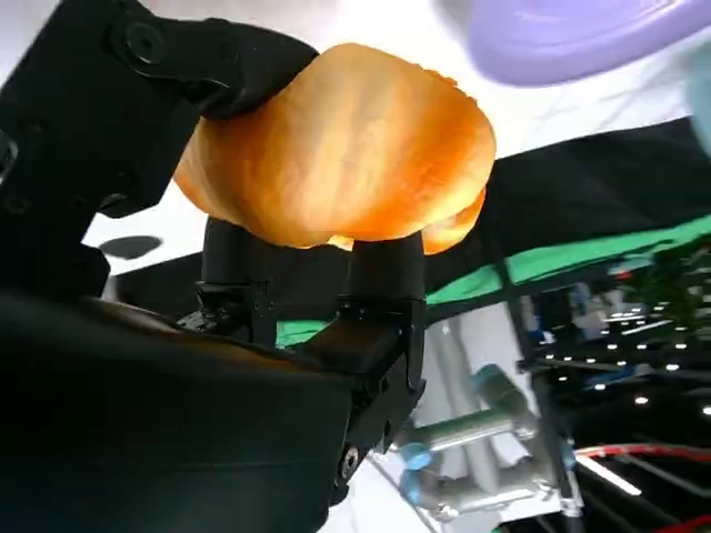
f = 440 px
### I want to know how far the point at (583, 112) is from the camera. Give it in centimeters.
40.7

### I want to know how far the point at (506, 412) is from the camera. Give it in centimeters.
125.8

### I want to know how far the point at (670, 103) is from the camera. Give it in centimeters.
44.2

